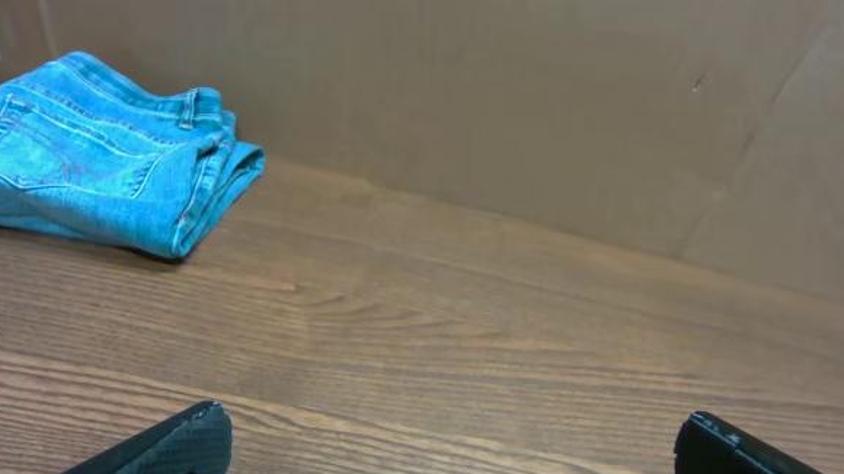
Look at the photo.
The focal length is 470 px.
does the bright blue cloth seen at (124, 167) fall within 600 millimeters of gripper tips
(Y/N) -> Y.
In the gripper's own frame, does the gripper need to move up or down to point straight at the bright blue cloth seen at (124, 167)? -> Down.
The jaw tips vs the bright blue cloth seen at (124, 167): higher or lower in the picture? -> Lower.
